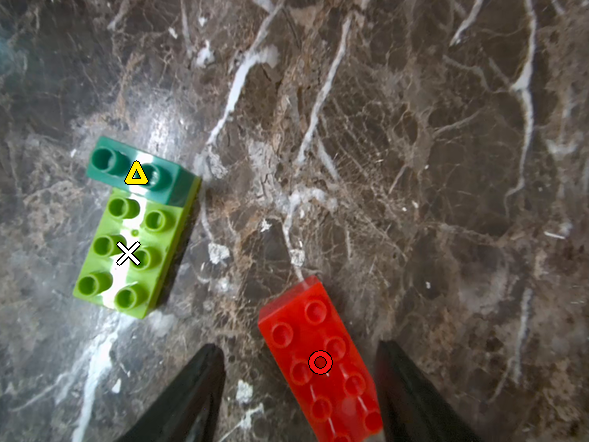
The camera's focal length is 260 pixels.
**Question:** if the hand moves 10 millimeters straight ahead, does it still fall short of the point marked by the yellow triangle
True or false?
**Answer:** true

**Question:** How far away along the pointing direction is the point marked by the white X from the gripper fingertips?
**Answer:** 32 millimeters

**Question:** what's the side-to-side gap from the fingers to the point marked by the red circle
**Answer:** 8 millimeters right

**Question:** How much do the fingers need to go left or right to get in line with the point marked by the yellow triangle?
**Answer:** 61 millimeters left

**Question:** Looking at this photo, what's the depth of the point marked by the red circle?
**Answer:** 109 millimeters

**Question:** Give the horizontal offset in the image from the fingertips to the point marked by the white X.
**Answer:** 77 millimeters left

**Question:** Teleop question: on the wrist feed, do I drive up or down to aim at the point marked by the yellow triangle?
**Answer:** up

